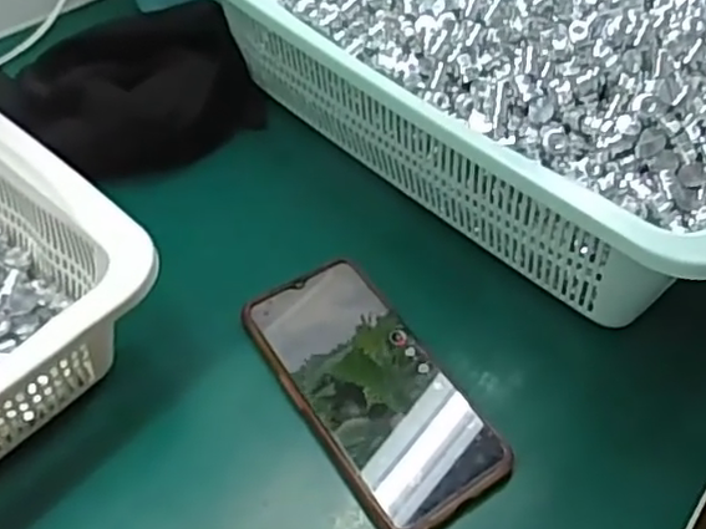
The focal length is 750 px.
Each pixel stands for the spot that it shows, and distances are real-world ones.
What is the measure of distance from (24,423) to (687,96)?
0.385 metres

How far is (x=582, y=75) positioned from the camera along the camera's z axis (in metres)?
0.399

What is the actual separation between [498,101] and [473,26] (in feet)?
0.168

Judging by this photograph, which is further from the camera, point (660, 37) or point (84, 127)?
point (84, 127)

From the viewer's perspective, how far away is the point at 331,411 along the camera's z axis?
16.12 inches

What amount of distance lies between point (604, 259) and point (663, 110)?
88 millimetres

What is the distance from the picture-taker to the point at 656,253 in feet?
1.125

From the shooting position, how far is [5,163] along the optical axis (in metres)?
0.421

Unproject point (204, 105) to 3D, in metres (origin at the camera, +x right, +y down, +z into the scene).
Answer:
(-0.100, -0.110, 0.524)

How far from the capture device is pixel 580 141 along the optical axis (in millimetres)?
405

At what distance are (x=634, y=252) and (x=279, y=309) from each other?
0.206m

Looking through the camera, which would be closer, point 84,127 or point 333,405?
point 333,405

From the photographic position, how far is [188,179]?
538mm

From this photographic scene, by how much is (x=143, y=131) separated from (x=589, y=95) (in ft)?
0.958

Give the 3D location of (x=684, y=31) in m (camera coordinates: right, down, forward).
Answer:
(0.198, -0.139, 0.422)

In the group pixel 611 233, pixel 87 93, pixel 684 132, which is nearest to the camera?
pixel 611 233

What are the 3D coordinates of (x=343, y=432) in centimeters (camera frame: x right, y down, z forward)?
(-0.4, 8.6, 40.1)

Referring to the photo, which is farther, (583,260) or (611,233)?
(583,260)

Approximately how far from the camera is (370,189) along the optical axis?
0.531m

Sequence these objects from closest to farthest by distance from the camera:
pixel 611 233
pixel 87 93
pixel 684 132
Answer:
1. pixel 611 233
2. pixel 684 132
3. pixel 87 93

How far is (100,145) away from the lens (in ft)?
1.701

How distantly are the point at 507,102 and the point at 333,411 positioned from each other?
195mm

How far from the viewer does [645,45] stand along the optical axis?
406mm
